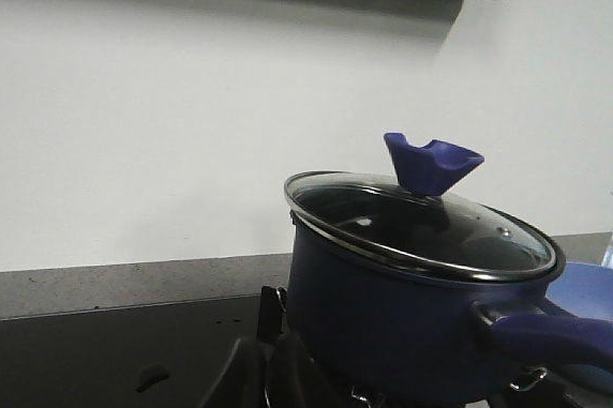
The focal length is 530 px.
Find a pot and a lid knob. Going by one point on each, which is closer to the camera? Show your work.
Pot: at (416, 300), depth ≈ 27.0 cm
Lid knob: at (428, 169), depth ≈ 30.7 cm
Comparison: 27.0 < 30.7
Closer: pot
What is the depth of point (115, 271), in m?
0.534
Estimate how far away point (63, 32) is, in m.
0.457
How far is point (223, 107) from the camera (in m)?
0.534
